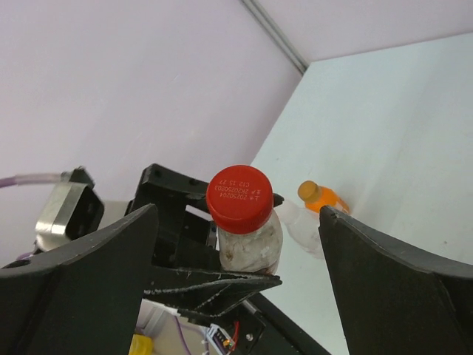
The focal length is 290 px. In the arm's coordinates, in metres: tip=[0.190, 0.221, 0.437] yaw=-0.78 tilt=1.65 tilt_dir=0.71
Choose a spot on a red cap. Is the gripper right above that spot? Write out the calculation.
Red cap: at (240, 203)
Spot straight below the gripper: below the image
Gap right in the image: about -0.005 m
Gap up in the image: about 0.013 m
Image right, in the arm's axes = (cos(yaw), sin(yaw)) = (cos(-0.78), sin(-0.78)) = (0.711, -0.703)
Image up, in the arm's axes = (-sin(yaw), cos(yaw)) = (0.703, 0.711)
Move = gap right * image right + gap up * image up = -0.005 * (0.711, -0.703) + 0.013 * (0.703, 0.711) = (0.006, 0.013) m
Target = tip + move = (0.190, 0.221) + (0.006, 0.013) = (0.196, 0.234) m
Length of the move = sqrt(0.006^2 + 0.013^2) = 0.014 m
Lined up (within 0.02 m)? 0.014 < 0.02, so yes
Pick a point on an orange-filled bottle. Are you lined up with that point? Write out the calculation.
Orange-filled bottle: at (315, 196)
Spot straight below the gripper: below the image
Gap right in the image: about -0.090 m
Gap up in the image: about 0.265 m
Image right, in the arm's axes = (cos(yaw), sin(yaw)) = (cos(-0.78), sin(-0.78)) = (0.711, -0.703)
Image up, in the arm's axes = (-sin(yaw), cos(yaw)) = (0.703, 0.711)
Move = gap right * image right + gap up * image up = -0.090 * (0.711, -0.703) + 0.265 * (0.703, 0.711) = (0.122, 0.252) m
Target = tip + move = (0.190, 0.221) + (0.122, 0.252) = (0.312, 0.473) m
Length of the move = sqrt(0.122^2 + 0.252^2) = 0.280 m
Lined up (within 0.02 m)? 0.280 >= 0.02, so no
